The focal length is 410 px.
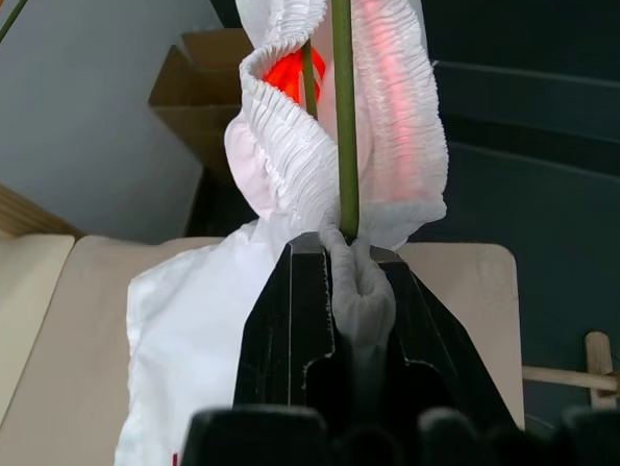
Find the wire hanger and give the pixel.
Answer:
[343,104]

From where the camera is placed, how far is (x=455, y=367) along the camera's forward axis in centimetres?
6.0

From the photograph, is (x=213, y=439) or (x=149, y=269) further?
(x=149, y=269)

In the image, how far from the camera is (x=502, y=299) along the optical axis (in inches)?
12.06

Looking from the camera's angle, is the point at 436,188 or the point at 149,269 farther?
the point at 149,269

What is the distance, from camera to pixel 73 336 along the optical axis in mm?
384

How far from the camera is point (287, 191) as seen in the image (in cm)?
12.4

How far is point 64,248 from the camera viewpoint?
1.446 feet

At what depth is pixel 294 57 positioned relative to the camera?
0.138 meters

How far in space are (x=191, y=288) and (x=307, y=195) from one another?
0.281 m

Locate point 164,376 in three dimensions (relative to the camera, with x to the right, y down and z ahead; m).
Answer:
(-0.119, 0.118, 0.338)

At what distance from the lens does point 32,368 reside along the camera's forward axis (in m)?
0.379

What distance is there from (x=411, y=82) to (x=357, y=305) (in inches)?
3.94

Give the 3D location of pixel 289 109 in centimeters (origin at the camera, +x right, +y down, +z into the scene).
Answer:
(-0.6, -3.7, 12.2)

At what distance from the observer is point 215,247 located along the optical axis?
38.0 centimetres

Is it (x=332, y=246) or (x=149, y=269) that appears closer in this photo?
(x=332, y=246)

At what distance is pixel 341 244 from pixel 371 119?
6.9 cm

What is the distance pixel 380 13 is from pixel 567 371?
96.7 centimetres
